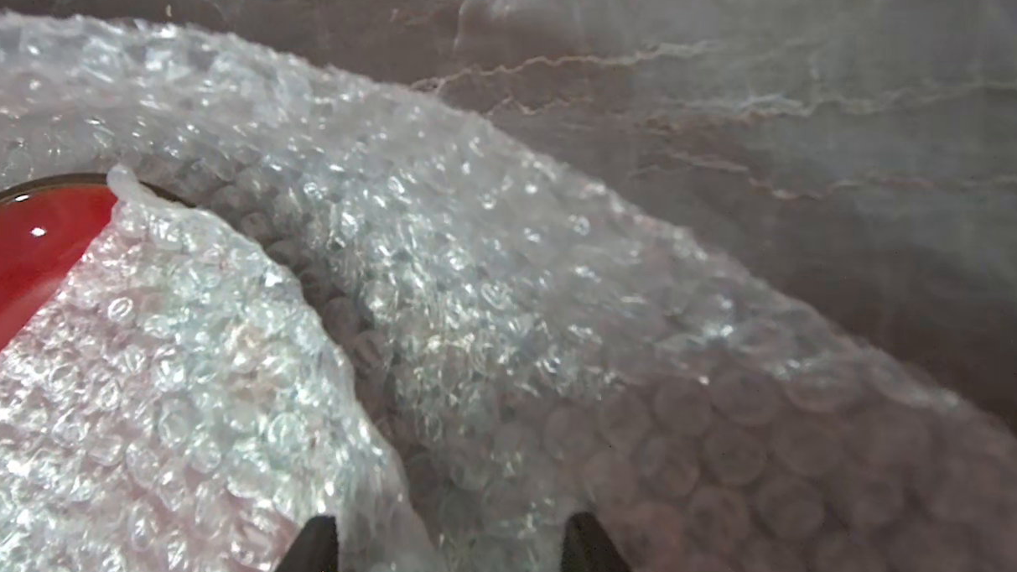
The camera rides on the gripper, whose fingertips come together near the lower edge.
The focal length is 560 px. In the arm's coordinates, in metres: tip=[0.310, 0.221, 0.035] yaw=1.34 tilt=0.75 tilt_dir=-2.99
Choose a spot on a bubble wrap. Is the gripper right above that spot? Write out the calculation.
Bubble wrap: pixel (187, 402)
Spot straight below the gripper: (474, 524)
Error right in the picture ≈ -0.056 m
Error up in the picture ≈ 0.021 m
Picture right, in the arm's axes = (cos(yaw), sin(yaw)) = (cos(1.34), sin(1.34)) = (0.229, 0.973)
Picture up, in the arm's axes = (-sin(yaw), cos(yaw)) = (-0.973, 0.229)
Move = error right × picture right + error up × picture up = -0.056 × (0.229, 0.973) + 0.021 × (-0.973, 0.229) = (-0.033, -0.050) m
New position = tip + move = (0.310, 0.221) + (-0.033, -0.050) = (0.277, 0.171) m
Distance to move = √((-0.033)² + (-0.050)²) = 0.060 m
Lined up (within 0.02 m)? 0.060 ≥ 0.02, so no
